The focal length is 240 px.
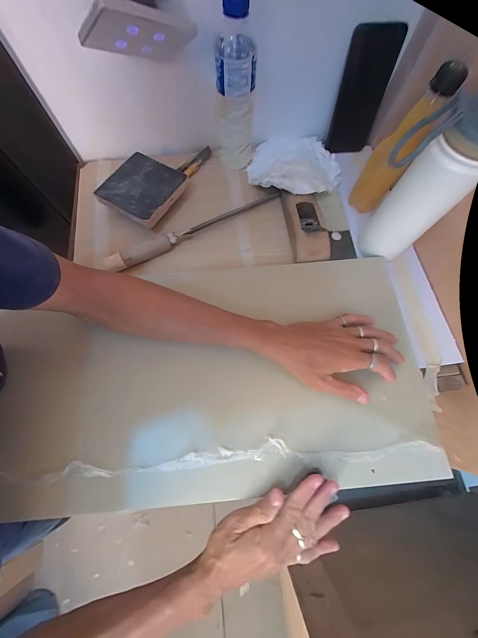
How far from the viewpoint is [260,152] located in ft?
1.730

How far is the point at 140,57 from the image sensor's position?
1.136 feet

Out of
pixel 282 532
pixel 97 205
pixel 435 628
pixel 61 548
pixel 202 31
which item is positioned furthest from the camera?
pixel 61 548

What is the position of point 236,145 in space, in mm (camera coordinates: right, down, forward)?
(-6, -334, 468)

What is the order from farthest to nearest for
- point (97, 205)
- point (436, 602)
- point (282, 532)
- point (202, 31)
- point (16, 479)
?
point (436, 602)
point (97, 205)
point (202, 31)
point (16, 479)
point (282, 532)

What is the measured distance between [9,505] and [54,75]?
0.562 metres

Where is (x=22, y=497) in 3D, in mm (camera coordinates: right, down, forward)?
(-249, 206, 280)

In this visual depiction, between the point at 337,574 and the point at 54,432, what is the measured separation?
32.30 inches

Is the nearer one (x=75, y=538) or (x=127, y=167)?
(x=127, y=167)

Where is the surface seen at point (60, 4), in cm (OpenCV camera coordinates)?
(-19.7, -34.6, 26.7)

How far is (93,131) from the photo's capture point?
45.0cm

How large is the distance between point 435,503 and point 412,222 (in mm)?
1215

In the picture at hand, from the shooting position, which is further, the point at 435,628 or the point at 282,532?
the point at 435,628

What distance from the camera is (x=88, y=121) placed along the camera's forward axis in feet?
1.407

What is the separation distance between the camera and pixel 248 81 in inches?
14.58

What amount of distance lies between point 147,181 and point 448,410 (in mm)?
636

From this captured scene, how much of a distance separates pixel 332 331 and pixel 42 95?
0.557m

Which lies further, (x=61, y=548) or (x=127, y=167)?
(x=61, y=548)

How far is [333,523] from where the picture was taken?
0.914 feet

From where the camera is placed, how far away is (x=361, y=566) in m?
0.682

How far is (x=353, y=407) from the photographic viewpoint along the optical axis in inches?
12.82

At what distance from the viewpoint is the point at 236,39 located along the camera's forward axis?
38.3cm

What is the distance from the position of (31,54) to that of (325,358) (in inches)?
21.99
